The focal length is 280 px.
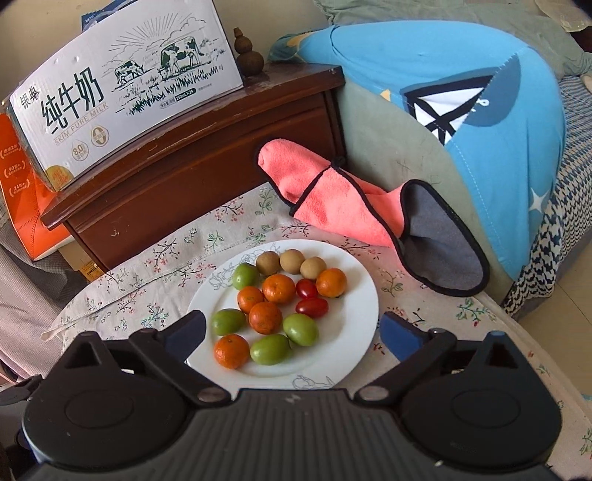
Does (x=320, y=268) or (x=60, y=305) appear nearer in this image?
(x=320, y=268)

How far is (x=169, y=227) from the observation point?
387 mm

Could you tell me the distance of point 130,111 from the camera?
1.003 feet

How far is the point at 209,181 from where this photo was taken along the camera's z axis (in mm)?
371

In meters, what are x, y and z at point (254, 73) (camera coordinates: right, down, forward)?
(-0.074, -0.342, 0.455)

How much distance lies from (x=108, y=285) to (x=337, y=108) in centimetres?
45.0

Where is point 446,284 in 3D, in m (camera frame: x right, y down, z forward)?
(0.151, 0.035, 0.239)

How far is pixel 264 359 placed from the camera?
222 millimetres

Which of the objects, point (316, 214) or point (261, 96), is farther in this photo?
point (316, 214)

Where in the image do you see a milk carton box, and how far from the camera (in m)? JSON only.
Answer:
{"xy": [122, 92], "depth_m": 0.285}

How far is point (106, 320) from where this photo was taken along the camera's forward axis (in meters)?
0.341

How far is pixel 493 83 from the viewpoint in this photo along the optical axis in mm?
130

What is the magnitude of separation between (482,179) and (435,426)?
21.6cm

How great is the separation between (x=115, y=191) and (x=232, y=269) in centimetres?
20.5

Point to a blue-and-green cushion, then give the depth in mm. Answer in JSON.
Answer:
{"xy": [462, 92], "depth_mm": 161}

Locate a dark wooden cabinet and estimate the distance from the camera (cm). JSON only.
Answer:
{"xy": [207, 162], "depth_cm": 35.5}

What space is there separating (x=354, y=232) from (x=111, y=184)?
1.051ft

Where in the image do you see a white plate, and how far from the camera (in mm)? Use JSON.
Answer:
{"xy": [355, 281], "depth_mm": 275}

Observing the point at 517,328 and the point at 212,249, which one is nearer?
the point at 517,328

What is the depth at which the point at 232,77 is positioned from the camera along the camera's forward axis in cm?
33.5

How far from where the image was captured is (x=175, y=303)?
326mm
